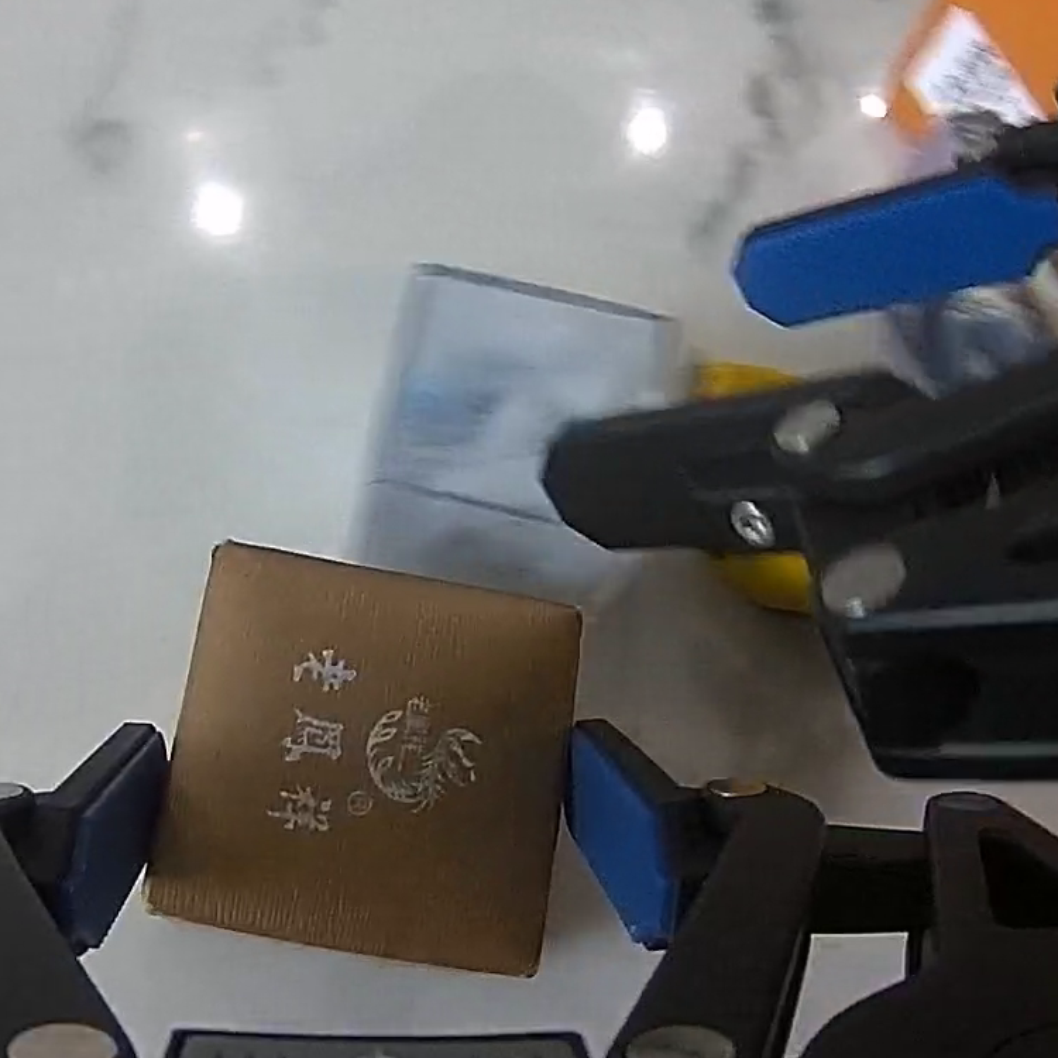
How wide is the brown box where the fingers would close on it?
(a) 5 cm
(b) 3 cm
(c) 1 cm
Answer:
(a) 5 cm
